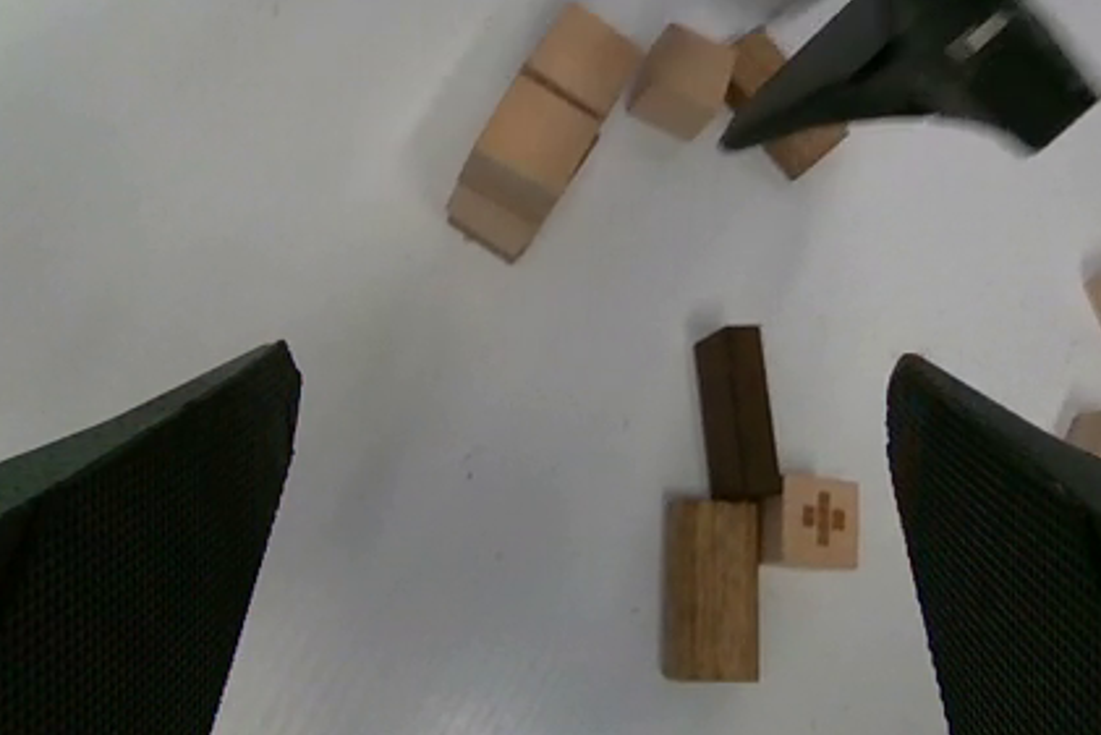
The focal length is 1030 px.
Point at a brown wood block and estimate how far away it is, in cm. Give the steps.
Location: (710, 615)
Endpoints: (710, 500), (710, 681)
Size in the image = 681 − 500 = 181 px
Actual size ≈ 5.9 cm
Distance from the camera = focal length × actual size / size in the image = 1030 × 5.9 / 181 = 33.6 cm
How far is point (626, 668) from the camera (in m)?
0.34
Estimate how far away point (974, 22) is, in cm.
18.2
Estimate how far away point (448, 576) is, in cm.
33.5
